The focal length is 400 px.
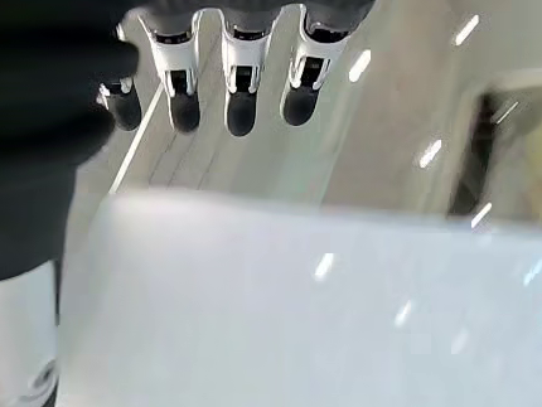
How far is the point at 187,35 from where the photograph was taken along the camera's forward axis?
143 millimetres

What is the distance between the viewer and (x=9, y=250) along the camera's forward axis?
0.184ft

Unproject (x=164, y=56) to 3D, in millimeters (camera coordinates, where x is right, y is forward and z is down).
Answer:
(-40, 150, -56)

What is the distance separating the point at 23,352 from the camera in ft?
0.225

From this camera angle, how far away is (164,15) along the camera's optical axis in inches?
3.81

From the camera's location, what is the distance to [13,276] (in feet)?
0.193

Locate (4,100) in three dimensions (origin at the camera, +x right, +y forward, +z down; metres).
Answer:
(-0.033, 0.046, -0.013)

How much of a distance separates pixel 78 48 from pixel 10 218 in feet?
0.086

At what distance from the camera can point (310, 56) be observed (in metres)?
0.156

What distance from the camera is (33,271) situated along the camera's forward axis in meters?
0.062

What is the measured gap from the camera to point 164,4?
0.083m

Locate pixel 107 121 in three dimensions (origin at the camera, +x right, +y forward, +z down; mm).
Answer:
(-27, 63, -14)

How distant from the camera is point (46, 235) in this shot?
0.062m
